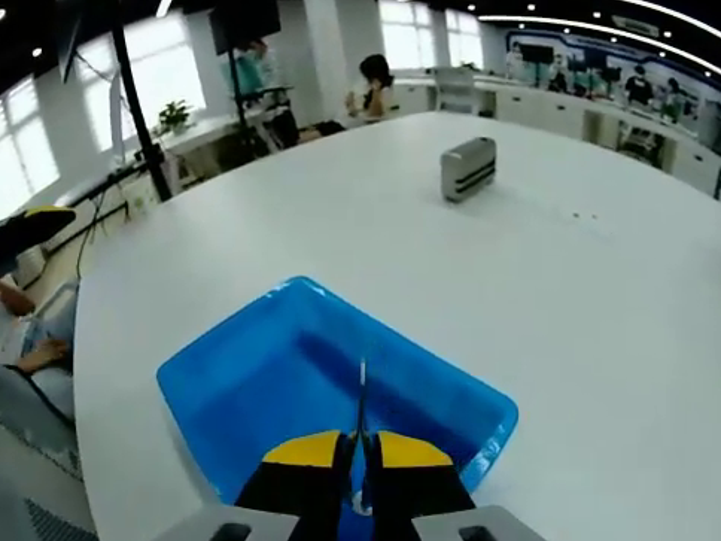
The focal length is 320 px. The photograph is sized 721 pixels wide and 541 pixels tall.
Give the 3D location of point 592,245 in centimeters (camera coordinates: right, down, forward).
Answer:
(26.9, -3.2, 29.4)

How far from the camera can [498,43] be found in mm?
5405

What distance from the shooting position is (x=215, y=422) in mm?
171

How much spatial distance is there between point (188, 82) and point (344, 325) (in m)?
4.348

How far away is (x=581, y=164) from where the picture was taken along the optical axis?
1.684 feet

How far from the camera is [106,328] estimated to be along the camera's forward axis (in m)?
0.271

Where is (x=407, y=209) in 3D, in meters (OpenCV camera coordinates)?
(0.060, -0.079, 0.397)

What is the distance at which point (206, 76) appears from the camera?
317.6 cm

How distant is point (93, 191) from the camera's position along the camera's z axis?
49.6cm

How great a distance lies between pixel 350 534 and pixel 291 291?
0.156 m

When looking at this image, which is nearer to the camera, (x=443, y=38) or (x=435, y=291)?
(x=435, y=291)

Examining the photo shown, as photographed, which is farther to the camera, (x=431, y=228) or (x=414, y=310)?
(x=431, y=228)

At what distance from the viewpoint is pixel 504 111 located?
85.80 inches

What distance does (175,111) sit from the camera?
2275 millimetres

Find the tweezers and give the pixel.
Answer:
[361, 398]

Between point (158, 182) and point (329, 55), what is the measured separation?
354.8cm

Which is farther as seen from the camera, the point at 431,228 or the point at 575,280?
the point at 431,228

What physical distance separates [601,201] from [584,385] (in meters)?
0.355
